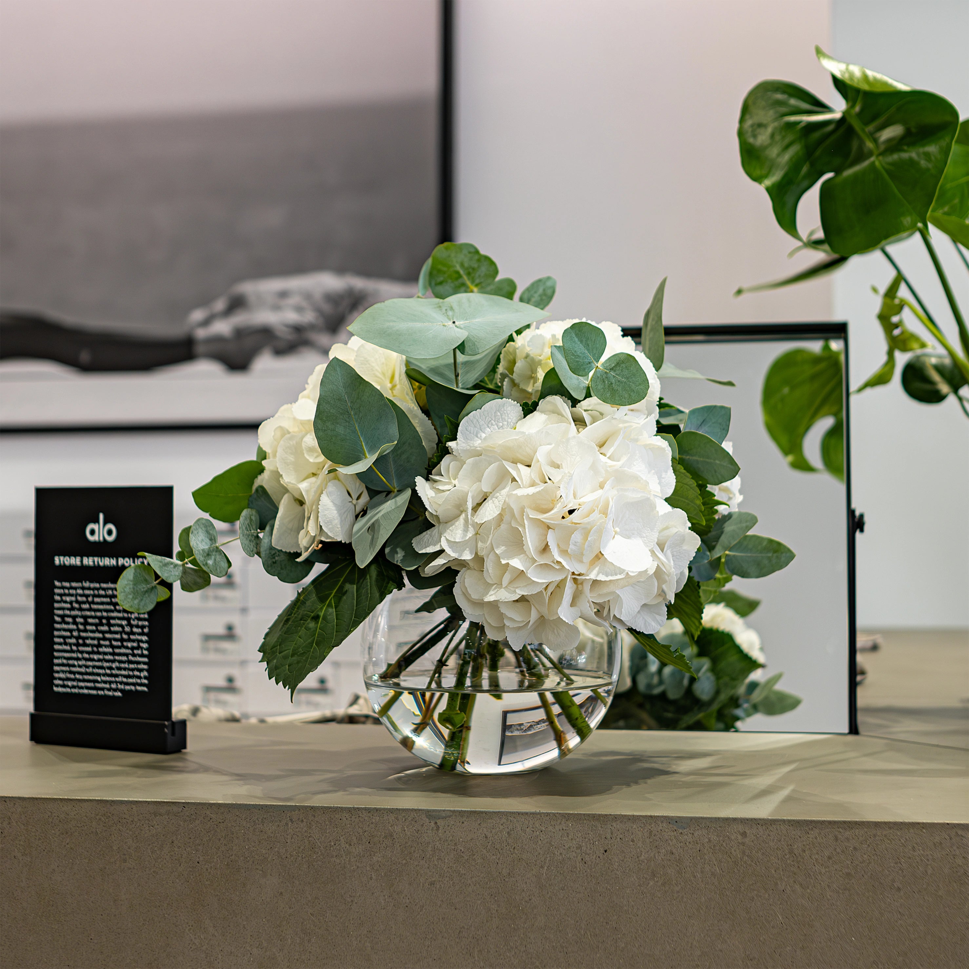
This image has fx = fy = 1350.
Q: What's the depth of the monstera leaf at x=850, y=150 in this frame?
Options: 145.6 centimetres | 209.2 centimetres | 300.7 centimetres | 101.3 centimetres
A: 101.3 centimetres
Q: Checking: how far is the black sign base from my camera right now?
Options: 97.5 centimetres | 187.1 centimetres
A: 97.5 centimetres
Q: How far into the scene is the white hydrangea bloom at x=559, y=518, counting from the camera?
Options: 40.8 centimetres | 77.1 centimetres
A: 77.1 centimetres
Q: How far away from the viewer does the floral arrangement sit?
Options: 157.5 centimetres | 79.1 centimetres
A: 79.1 centimetres
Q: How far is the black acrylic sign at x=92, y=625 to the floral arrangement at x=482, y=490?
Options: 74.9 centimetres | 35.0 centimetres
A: 35.0 centimetres
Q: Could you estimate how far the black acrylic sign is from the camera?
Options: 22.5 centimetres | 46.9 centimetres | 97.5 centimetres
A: 97.5 centimetres
